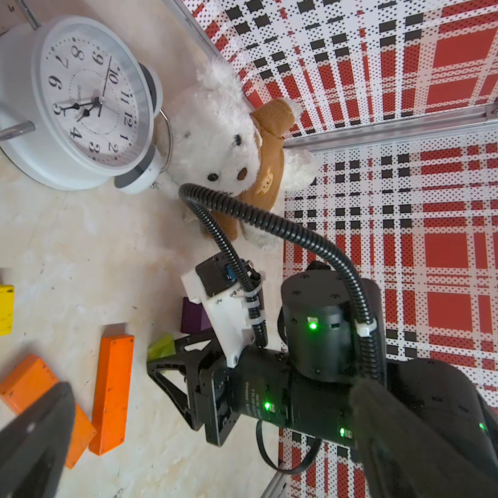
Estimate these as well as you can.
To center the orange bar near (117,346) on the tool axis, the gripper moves 8.5 centimeters to the left and 12.5 centimeters down.
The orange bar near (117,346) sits 20.3 centimeters from the gripper's fingertips.
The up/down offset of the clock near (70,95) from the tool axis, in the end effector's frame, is 7.1 centimeters up.
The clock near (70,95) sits 19.6 centimeters from the gripper's fingertips.
